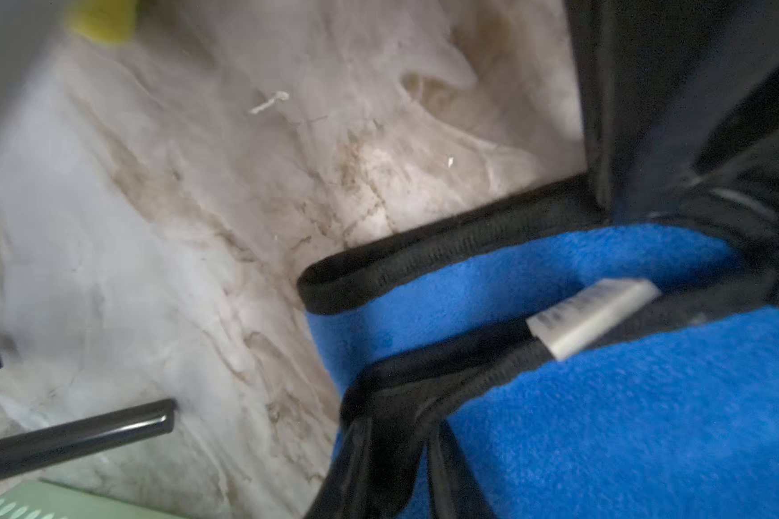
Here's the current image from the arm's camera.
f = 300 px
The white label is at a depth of 3.2 inches.
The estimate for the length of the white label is 1.2 inches.
